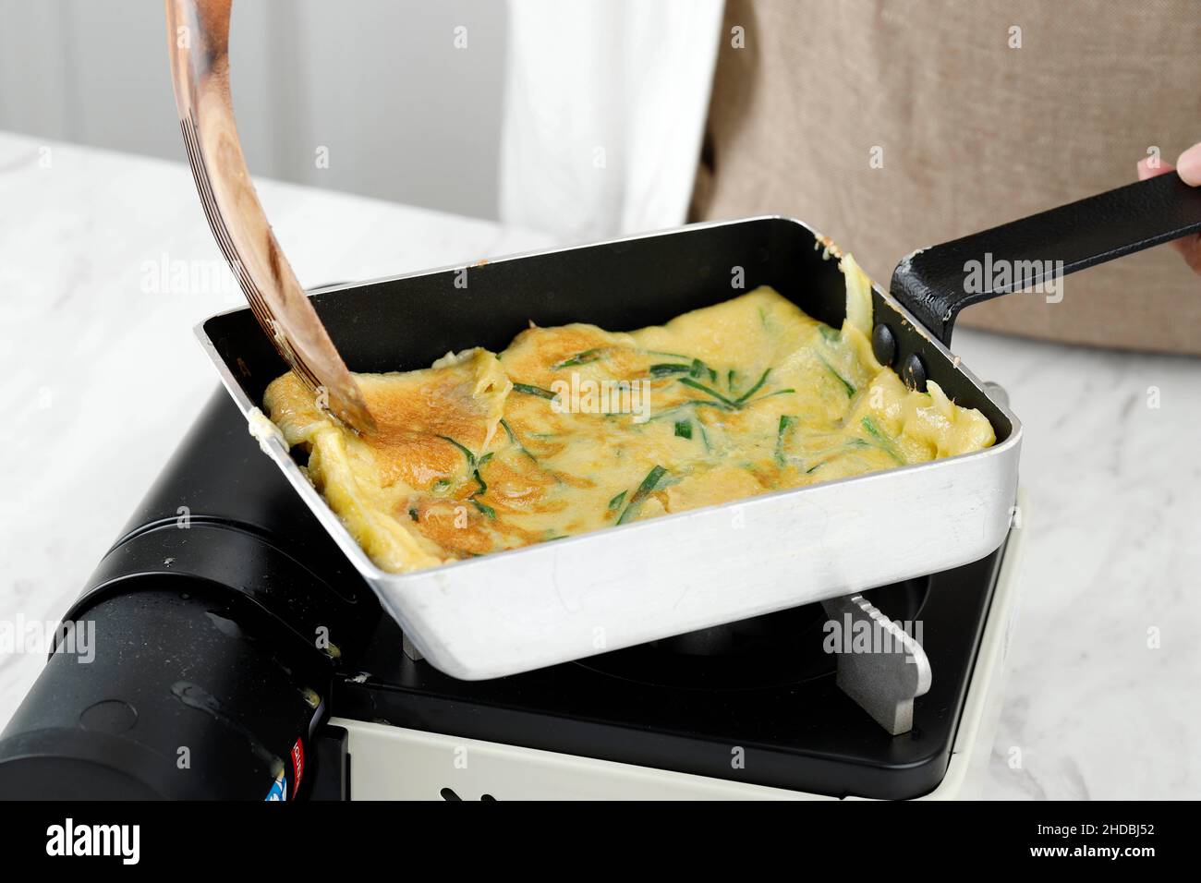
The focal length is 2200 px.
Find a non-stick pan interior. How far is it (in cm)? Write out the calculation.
Pixel: (576, 296)
Edges: (204, 326), (925, 338)
Span in pixels = √((925 − 204)² + (338 − 326)²) = 721 px
Physical span ≈ 17.3 cm
Depth = focal length × physical span ÷ span in pixels = 2200 × 17.3 ÷ 721 = 52.8 cm
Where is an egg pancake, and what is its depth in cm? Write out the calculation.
Pixel: (619, 430)
Edges: (307, 472), (979, 412)
Span in pixels = √((979 − 307)² + (472 − 412)²) = 675 px
Physical span ≈ 15.3 cm
Depth = focal length × physical span ÷ span in pixels = 2200 × 15.3 ÷ 675 = 49.9 cm
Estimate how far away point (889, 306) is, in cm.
49.6
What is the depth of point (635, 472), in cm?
48.7
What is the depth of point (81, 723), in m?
0.422
